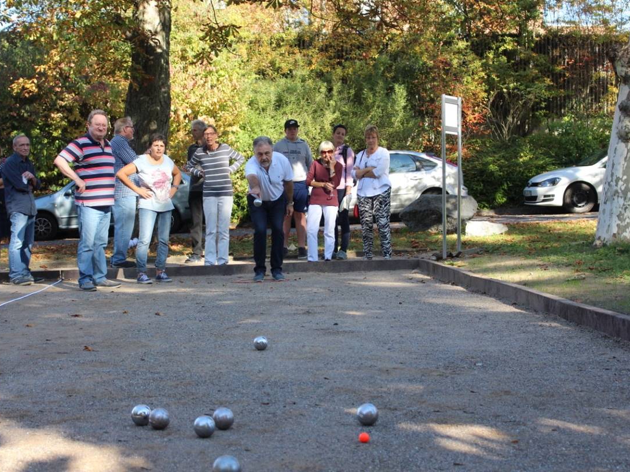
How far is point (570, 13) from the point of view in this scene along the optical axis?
32.3m

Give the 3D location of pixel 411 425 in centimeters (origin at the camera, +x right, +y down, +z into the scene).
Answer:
(50, 97, 472)

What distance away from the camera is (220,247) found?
13112 mm

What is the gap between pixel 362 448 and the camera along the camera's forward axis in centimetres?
431

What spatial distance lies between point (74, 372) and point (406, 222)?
1320cm

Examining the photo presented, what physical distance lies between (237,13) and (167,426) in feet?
88.3

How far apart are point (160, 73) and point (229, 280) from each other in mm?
5696

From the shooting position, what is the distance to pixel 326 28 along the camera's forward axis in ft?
103

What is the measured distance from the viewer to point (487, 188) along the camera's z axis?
85.3 feet

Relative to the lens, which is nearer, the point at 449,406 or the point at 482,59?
the point at 449,406

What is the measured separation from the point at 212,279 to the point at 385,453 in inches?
331

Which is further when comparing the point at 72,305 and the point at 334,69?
the point at 334,69

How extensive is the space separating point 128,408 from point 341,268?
8142mm

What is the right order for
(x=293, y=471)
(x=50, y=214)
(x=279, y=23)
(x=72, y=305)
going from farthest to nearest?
(x=279, y=23) → (x=50, y=214) → (x=72, y=305) → (x=293, y=471)

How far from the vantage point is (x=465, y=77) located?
98.5 ft

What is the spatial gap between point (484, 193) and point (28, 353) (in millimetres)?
20432

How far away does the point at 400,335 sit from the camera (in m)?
7.59

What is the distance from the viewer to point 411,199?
839 inches

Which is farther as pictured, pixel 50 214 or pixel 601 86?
pixel 601 86

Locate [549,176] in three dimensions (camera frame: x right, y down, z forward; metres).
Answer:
(5.96, -1.52, 23.40)

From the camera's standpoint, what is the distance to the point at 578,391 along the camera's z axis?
5.48 meters

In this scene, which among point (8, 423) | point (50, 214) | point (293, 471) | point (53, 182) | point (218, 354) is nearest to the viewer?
point (293, 471)

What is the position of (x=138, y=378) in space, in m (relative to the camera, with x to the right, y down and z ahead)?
(-1.15, 0.93, 5.94)
